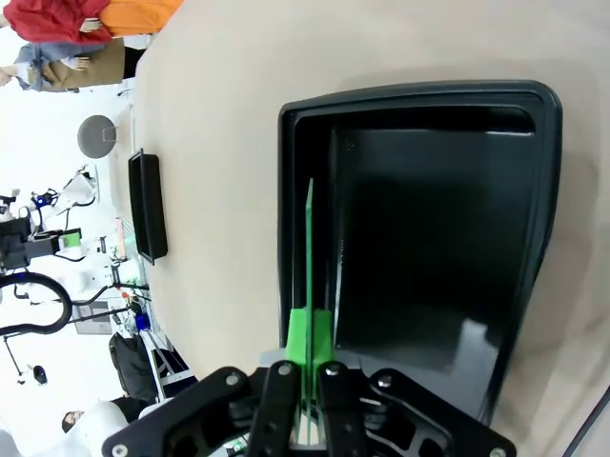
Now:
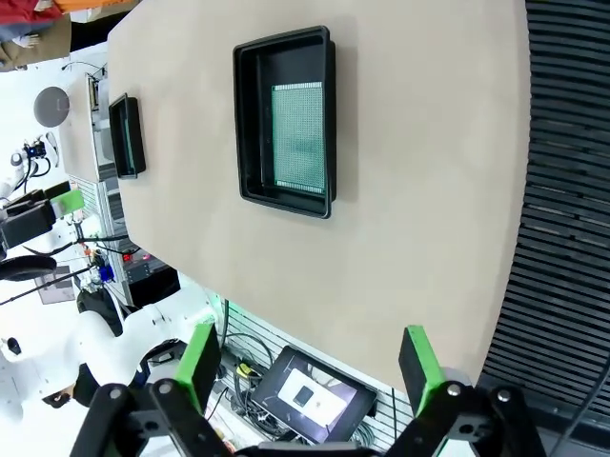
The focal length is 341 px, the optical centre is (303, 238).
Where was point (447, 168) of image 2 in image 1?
out of view
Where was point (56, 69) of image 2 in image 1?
[112, 95]
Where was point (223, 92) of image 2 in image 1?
[264, 182]
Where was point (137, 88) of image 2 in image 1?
[158, 142]
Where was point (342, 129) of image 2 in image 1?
[523, 345]
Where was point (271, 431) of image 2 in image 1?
out of view
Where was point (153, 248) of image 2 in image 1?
[177, 344]
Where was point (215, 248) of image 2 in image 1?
hidden
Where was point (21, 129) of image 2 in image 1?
[71, 152]
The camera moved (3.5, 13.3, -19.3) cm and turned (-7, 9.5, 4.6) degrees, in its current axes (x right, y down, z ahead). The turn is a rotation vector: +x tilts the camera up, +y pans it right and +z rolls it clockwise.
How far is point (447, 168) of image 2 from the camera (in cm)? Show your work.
In image 1: out of view, so can't triangulate
Depth by eye ≈ 26.8 cm
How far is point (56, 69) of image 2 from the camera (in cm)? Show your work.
In image 1: (112, 95)
Lens distortion: too large to triangulate
Depth by eye ≈ 229.8 cm
